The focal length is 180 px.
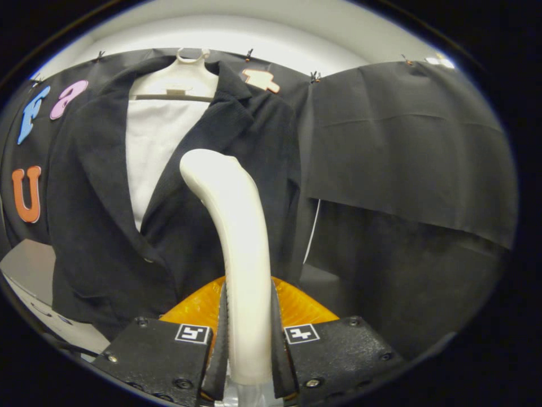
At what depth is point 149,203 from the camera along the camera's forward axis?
16.7cm

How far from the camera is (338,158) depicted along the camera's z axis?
654 mm

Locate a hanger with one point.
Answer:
(184,73)

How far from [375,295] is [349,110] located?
840 millimetres

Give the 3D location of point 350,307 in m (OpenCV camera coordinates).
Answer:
(0.386, 0.541, 0.640)

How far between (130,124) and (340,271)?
89.7cm

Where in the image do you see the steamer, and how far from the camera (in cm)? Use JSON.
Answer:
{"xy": [235, 226], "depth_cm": 11.6}

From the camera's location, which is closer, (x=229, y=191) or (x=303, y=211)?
(x=229, y=191)

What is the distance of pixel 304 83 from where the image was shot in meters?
0.76

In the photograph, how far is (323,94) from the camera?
683 mm

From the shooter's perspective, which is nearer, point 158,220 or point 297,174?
point 158,220

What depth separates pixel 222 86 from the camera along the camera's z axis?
0.641 feet

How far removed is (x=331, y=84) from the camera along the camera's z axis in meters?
0.63

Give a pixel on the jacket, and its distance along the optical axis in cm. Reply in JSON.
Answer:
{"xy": [201, 215], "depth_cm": 21.0}

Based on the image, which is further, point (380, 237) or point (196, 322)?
point (380, 237)

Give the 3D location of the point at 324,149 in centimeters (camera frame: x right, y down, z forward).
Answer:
(23.0, -26.0, 71.9)

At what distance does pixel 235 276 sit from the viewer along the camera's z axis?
10.7cm

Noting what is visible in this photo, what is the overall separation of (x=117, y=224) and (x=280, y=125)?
0.26 metres

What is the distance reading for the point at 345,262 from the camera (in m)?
0.72

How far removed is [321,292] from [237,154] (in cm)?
89.3
